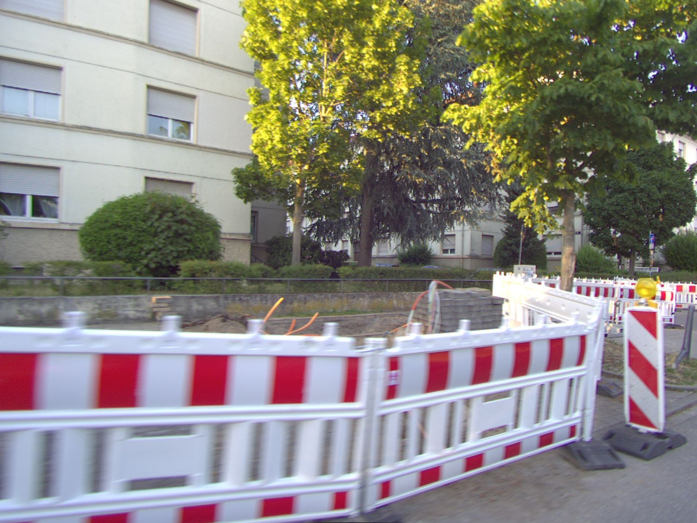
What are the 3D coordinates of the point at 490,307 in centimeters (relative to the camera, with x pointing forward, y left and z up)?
(628, -210, -66)

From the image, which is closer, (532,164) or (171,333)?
(171,333)

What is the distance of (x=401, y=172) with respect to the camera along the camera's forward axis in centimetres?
1431

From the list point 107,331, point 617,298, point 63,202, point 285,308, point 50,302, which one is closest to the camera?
point 107,331

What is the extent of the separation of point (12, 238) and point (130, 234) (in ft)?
19.9

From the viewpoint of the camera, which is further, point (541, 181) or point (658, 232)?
point (658, 232)

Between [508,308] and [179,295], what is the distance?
6488 millimetres

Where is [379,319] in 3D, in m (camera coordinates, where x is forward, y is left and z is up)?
(10.40, -0.75, -1.36)

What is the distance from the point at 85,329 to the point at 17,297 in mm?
1594

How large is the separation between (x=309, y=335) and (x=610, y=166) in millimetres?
6558

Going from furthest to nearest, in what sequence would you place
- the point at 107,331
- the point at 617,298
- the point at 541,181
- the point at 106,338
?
1. the point at 617,298
2. the point at 541,181
3. the point at 107,331
4. the point at 106,338

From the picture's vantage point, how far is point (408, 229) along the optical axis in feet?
55.6

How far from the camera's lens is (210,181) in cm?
1578

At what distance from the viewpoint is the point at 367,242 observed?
747 inches

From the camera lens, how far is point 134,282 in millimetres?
8856

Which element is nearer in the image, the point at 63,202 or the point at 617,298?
the point at 617,298

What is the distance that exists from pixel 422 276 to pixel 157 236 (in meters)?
7.11

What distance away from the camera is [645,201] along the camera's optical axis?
77.0 feet

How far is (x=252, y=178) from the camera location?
1272 centimetres

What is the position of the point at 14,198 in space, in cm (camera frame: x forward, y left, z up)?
(1351, 1037, 188)

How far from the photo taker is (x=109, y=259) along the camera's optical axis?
8.28m

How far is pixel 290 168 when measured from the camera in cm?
1289

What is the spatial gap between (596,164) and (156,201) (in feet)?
29.7
